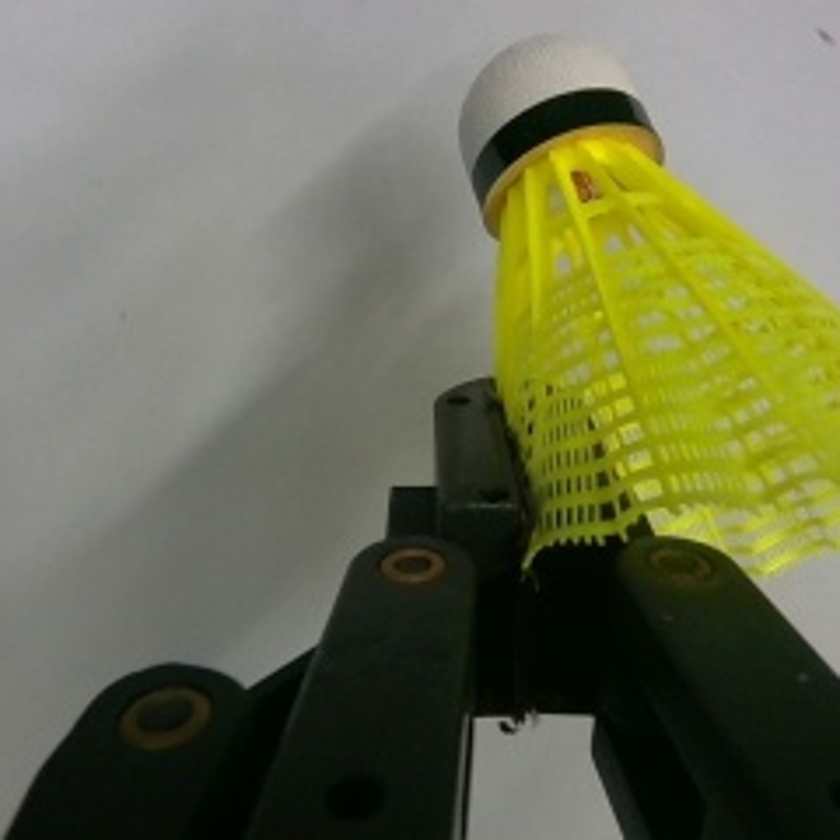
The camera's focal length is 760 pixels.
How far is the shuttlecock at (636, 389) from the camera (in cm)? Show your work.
Physical size: about 4.0 cm
Opposite edges: (532, 496), (769, 253)
Size in pixels = sqrt((769 - 532)^2 + (496 - 253)^2) = 339 px
Depth = focal length * physical size / size in pixels = 760 * 4.0 / 339 = 9.0 cm
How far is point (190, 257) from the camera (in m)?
0.144
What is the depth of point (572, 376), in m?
0.088
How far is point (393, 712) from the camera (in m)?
0.056
